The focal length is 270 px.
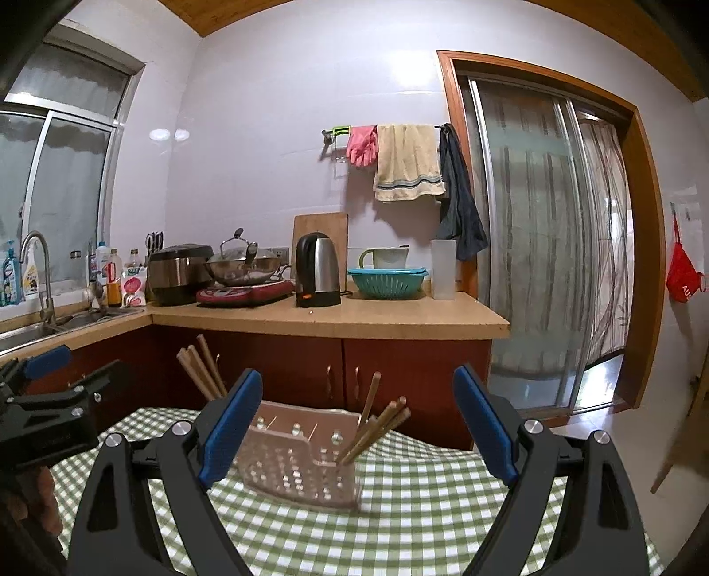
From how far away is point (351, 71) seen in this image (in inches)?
41.98

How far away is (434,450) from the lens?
1.783ft

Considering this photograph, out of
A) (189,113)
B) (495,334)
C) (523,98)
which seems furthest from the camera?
(189,113)

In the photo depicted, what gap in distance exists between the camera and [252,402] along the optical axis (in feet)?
0.339

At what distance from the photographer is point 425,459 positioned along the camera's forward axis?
40.8 cm

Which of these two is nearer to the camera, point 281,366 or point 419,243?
point 281,366

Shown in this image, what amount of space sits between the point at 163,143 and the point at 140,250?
2.726 ft

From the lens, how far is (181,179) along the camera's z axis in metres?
1.326

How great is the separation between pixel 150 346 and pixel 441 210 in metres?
1.291

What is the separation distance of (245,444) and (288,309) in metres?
0.563

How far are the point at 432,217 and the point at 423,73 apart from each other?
0.809 meters

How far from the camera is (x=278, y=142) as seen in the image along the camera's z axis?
119.4 cm

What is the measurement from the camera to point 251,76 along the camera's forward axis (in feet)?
3.787

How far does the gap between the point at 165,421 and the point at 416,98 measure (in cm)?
157.1

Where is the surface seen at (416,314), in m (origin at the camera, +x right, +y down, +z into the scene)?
(0.162, 0.043, 0.721)

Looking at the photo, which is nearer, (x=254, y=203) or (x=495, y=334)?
(x=495, y=334)

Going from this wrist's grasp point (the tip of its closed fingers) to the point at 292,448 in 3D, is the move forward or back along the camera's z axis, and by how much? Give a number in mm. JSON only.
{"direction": "forward", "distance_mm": 154}

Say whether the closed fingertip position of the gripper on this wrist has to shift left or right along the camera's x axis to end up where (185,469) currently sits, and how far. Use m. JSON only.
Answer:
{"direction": "left", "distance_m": 0.048}

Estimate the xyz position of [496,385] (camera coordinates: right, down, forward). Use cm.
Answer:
(84.6, 52.0, 142.3)

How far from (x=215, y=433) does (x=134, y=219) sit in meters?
1.711

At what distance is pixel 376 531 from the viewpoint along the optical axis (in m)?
0.260

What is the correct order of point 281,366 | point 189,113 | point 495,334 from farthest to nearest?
1. point 189,113
2. point 281,366
3. point 495,334

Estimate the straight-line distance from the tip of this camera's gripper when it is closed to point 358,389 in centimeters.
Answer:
59.2

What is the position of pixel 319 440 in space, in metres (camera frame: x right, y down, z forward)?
(-0.052, 0.198, 0.343)

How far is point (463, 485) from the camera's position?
0.328 meters

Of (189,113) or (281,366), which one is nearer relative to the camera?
(281,366)

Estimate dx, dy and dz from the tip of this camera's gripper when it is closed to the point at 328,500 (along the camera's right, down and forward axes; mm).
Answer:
(-40, 240, 169)
